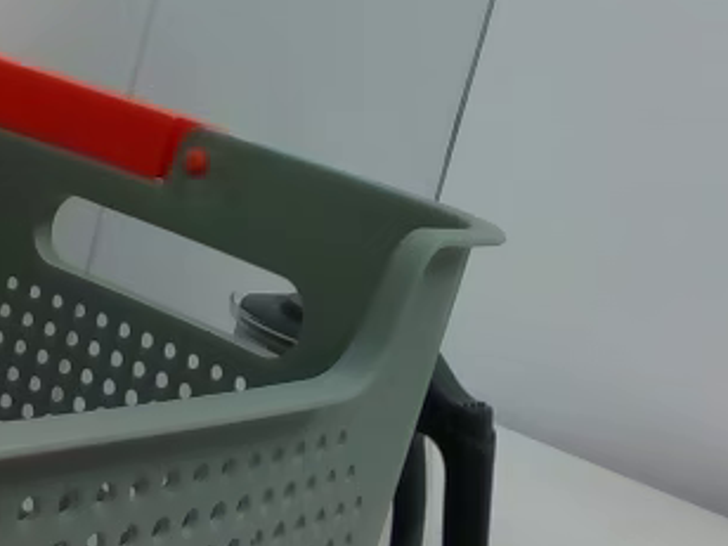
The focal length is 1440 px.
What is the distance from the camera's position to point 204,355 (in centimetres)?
46.4

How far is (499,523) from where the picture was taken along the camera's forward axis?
786mm

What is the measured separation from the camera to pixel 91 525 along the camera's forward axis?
0.267 meters

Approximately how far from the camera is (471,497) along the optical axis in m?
0.552

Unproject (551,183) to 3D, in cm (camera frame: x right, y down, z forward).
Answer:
(12.5, -6.0, 97.5)

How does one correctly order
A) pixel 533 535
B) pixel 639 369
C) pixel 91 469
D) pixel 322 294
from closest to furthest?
pixel 91 469, pixel 322 294, pixel 533 535, pixel 639 369

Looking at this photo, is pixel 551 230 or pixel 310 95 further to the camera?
pixel 551 230

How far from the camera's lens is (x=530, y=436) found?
993 millimetres

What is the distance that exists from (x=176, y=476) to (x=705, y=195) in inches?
27.65

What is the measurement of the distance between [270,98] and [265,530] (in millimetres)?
456

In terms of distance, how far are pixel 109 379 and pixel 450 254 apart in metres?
0.164

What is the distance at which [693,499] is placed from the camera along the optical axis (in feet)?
3.133

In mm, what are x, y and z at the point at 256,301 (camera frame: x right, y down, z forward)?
(-44, 12, 593)

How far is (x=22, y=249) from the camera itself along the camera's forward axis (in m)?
0.493

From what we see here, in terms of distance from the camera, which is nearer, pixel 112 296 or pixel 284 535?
pixel 284 535

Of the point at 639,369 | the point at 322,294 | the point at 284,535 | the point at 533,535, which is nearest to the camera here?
the point at 284,535

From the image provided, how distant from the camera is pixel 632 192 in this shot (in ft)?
3.132

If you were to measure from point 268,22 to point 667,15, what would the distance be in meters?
0.318

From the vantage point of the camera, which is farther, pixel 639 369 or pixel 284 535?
pixel 639 369

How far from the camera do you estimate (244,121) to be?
0.747 m

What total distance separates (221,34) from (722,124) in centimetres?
37.2

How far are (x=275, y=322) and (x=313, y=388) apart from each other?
9.65 inches

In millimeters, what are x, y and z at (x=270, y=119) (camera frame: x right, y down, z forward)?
(-50, -82, 767)
